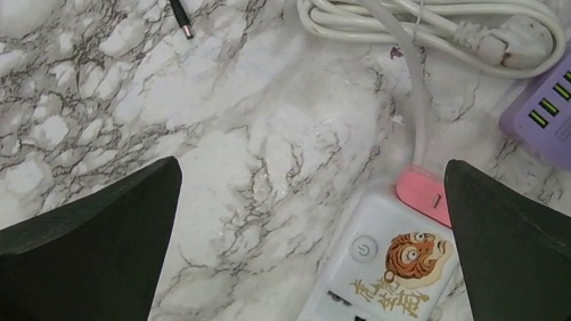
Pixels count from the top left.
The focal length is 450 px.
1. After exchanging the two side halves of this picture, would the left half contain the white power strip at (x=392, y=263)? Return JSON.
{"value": "yes"}
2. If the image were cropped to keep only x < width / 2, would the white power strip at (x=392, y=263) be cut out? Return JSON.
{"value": "yes"}
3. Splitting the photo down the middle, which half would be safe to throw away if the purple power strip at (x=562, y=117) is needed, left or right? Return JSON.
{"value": "left"}
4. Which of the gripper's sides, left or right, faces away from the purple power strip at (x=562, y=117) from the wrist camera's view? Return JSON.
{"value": "left"}
